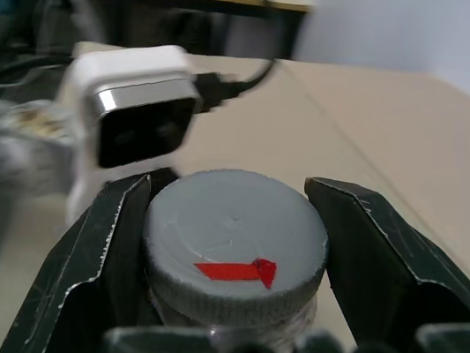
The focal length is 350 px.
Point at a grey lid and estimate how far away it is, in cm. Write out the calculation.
Location: (217, 216)
Opposite edges: (146, 247), (327, 247)
Apparent span = 327 - 146 = 181 px
Physical span ≈ 4.1 cm
Depth = focal length · physical span / apparent span = 350 · 4.1 / 181 = 7.9 cm
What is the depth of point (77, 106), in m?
0.124
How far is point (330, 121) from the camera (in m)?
0.512
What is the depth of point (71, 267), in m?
0.061
